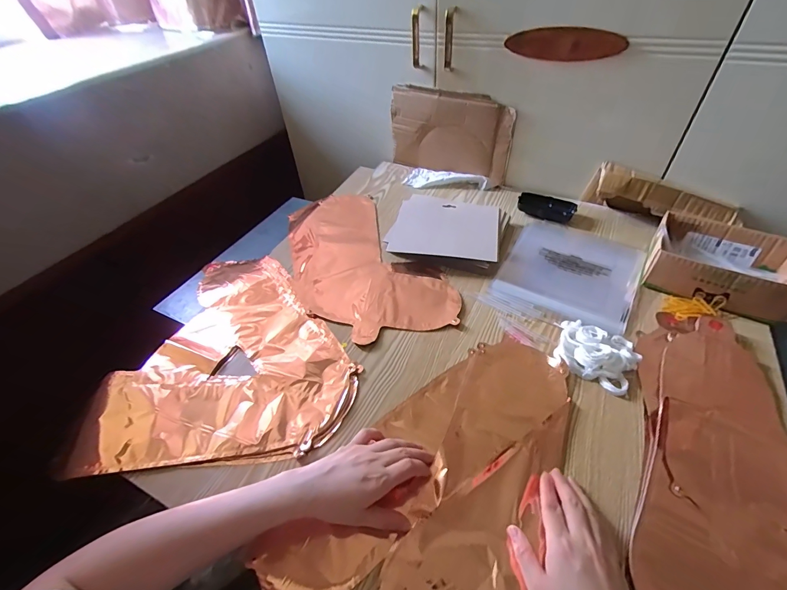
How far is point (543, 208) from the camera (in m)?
0.724
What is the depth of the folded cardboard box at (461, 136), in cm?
80.2
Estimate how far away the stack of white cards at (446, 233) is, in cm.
68.7
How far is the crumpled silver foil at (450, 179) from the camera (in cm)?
84.5
